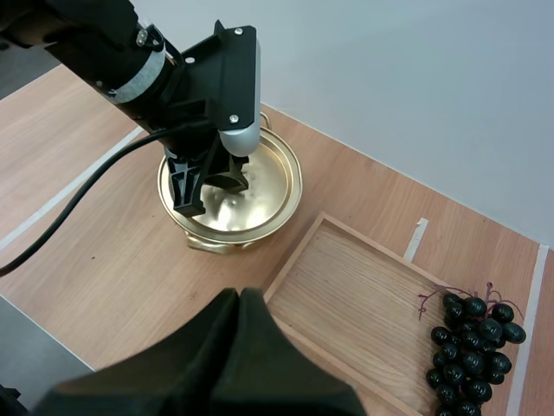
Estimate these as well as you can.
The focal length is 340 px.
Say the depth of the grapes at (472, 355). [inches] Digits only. 13.3
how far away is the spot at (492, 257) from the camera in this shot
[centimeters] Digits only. 46.2
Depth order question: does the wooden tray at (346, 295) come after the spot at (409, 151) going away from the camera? no
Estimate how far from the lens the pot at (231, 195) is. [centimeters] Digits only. 39.2
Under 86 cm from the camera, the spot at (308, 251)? yes
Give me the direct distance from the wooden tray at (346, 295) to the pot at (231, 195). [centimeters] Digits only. 18.5
